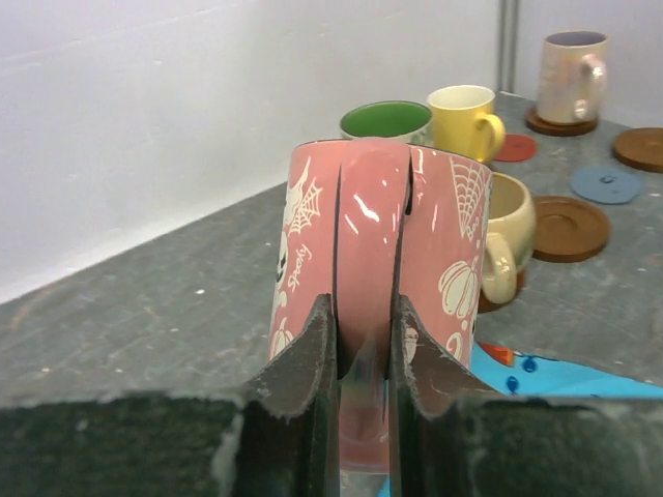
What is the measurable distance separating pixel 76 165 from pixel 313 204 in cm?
49.5

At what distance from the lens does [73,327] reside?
49.8 centimetres

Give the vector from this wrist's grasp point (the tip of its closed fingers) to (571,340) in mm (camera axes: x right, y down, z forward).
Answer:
(191, 59, 212)

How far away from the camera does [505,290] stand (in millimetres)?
338

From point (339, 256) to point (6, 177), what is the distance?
552 millimetres

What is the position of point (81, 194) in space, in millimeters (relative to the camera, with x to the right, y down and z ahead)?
(-301, -66, 571)

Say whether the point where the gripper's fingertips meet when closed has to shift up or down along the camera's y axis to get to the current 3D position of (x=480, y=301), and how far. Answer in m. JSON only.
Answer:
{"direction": "down", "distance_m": 0.030}

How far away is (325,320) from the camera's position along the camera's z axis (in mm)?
115

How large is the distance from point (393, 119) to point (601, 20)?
1.309ft

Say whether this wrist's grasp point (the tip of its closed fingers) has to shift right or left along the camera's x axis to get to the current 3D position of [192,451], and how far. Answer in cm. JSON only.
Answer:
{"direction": "left", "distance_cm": 2.2}

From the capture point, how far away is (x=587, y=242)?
436mm

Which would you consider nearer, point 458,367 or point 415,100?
point 458,367

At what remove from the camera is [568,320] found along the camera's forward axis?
376 mm

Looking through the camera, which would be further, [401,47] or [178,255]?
[401,47]

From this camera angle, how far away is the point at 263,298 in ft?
1.563

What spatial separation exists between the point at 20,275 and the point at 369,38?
565 mm

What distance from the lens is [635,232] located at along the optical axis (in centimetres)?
44.8

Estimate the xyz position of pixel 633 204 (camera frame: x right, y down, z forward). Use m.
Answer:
(0.350, -0.051, 0.484)

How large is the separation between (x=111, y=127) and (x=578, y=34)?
2.109 feet

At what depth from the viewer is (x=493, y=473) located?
0.096 ft

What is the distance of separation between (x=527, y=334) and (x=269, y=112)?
45.9 centimetres

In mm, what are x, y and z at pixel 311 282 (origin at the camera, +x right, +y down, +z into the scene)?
(-7, 12, 161)

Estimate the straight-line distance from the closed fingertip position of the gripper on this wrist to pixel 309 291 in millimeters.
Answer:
24

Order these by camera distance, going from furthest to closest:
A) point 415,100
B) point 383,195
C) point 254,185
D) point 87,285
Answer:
point 415,100 → point 254,185 → point 87,285 → point 383,195

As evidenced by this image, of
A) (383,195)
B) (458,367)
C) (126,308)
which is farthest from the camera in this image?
(126,308)

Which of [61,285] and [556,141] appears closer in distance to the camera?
[61,285]

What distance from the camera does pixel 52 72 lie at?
50.6 cm
